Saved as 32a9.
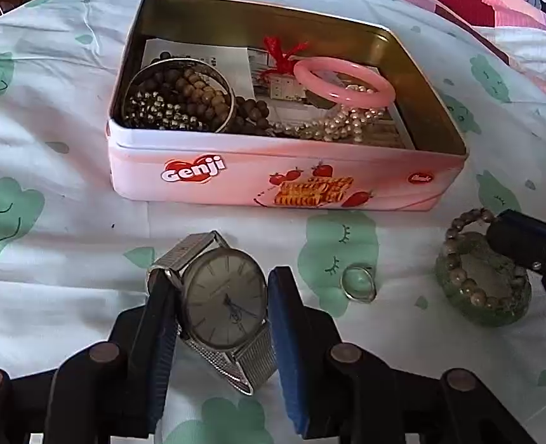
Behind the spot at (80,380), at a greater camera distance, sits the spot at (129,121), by 5.1 inches.
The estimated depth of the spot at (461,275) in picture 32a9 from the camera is 7.6 inches.
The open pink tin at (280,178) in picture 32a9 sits 7.5 inches from the camera.
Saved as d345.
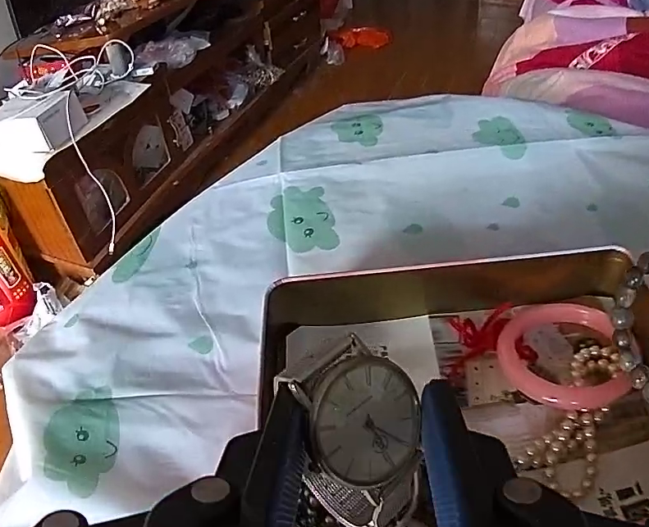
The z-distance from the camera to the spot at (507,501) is 2.9 inches.
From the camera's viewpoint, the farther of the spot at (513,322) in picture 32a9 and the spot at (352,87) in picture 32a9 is the spot at (352,87) in picture 32a9.
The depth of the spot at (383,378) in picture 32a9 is 2.8 inches.
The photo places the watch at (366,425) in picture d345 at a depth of 4.4 inches.
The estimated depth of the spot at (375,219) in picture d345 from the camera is 13.6 inches.
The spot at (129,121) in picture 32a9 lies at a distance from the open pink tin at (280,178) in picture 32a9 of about 3.4 inches.
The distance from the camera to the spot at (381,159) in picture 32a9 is 7.5 inches.
